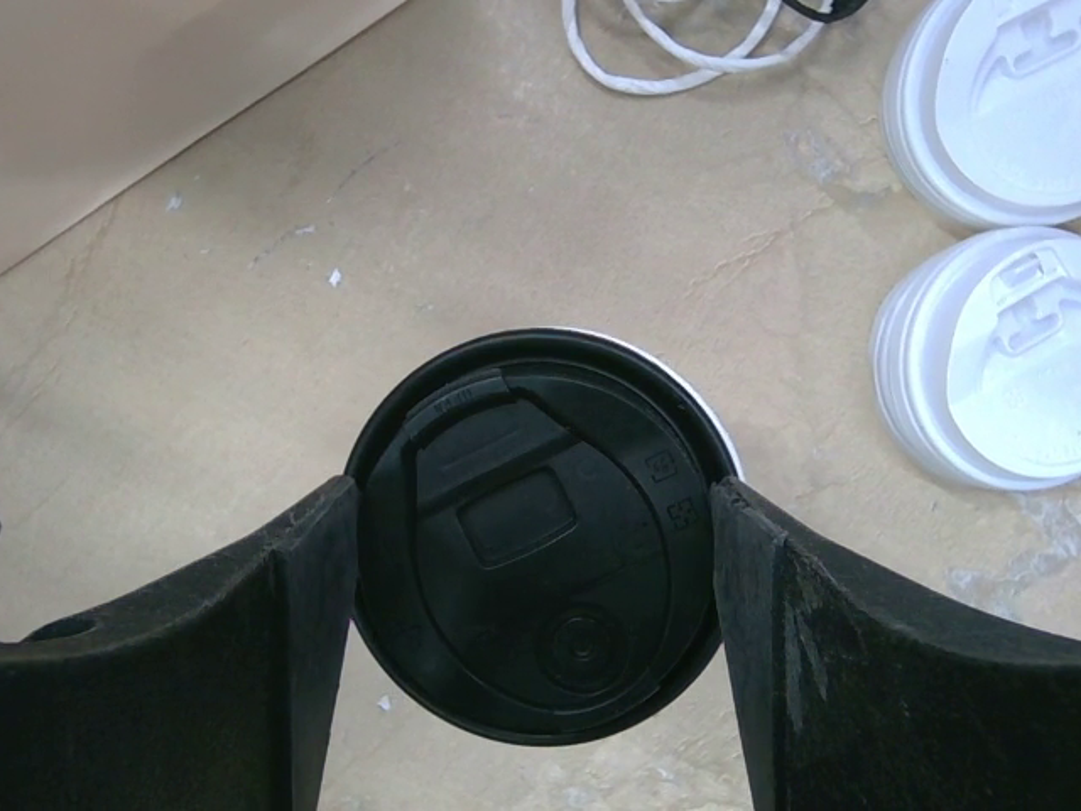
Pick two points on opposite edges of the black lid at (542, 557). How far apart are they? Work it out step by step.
True size ≈ 8.4 cm
Edges: (542, 330), (542, 744)
Apparent size = 744 - 330 = 414 px
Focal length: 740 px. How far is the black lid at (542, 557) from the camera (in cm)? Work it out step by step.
Distance = focal length · true size / apparent size = 740 · 8.4 / 414 = 15.0 cm
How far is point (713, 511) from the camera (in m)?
0.14
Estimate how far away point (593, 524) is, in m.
0.14
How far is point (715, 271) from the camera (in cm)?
26.9
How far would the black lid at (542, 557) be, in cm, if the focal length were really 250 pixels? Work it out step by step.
Distance = focal length · true size / apparent size = 250 · 8.4 / 414 = 5.1 cm
